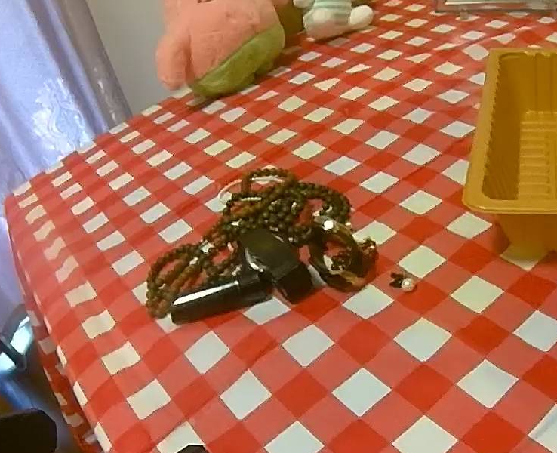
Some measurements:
The real-world distance between point (306, 106) and point (22, 352) is approximately 147.8 cm.
The z-distance from the camera to point (114, 372) is 41.5 cm.
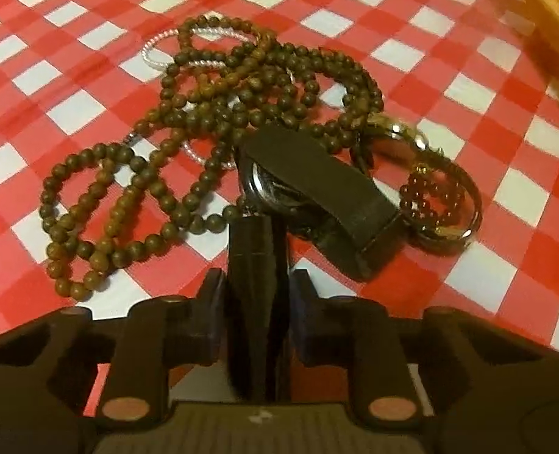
The real-world distance between point (4, 227) and point (525, 275) is approximately 24.3 cm.
The z-distance from the camera to point (4, 227) is 19.0 cm.
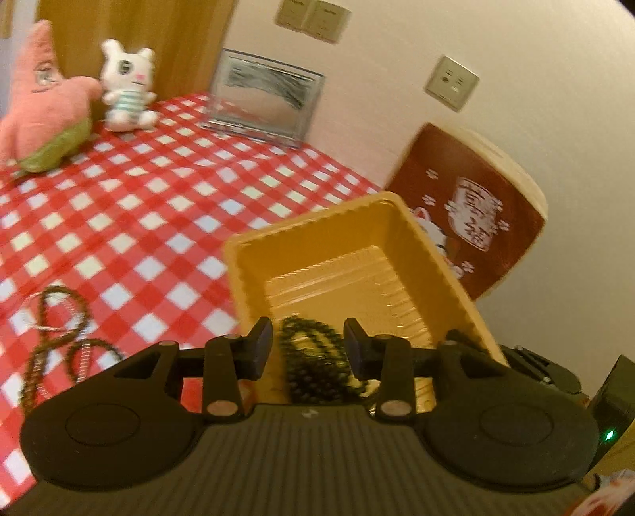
The real-world distance between point (314, 439) and point (229, 290) is approximately 30.0 cm.
The z-distance from the camera to point (314, 439) is 5.1 cm.
